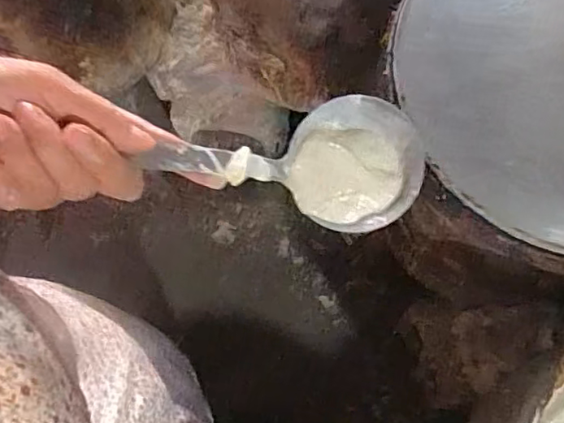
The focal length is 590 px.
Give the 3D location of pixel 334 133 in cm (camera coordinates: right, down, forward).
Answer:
(4.0, -5.5, 44.3)

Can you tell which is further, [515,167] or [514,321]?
[514,321]

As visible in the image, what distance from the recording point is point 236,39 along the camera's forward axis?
3.094 ft

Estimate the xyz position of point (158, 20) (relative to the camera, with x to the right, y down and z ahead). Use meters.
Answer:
(-0.206, -0.320, 1.096)

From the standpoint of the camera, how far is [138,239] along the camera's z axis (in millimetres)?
1561

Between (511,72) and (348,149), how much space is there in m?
0.254

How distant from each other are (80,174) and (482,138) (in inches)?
15.41

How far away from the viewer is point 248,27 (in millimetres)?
911

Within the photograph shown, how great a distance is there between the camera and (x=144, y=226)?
1.554 metres

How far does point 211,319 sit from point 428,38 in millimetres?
1065

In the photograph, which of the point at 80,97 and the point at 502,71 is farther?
the point at 502,71

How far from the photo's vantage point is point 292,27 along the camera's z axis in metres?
0.861

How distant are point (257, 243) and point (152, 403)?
3.281 ft

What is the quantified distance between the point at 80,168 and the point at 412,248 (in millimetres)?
599

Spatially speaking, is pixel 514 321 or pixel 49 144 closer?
pixel 49 144

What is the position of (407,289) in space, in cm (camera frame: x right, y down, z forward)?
(29.6, 18.5, 136.1)

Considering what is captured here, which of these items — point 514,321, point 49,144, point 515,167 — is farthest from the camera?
point 514,321

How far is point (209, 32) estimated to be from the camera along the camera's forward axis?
1.118 meters

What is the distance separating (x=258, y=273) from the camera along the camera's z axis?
4.954 feet

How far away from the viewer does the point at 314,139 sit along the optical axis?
0.441 meters

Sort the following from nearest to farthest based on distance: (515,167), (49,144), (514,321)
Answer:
(49,144)
(515,167)
(514,321)

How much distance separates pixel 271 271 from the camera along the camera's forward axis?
4.920 feet

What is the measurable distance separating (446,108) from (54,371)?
1.439 feet
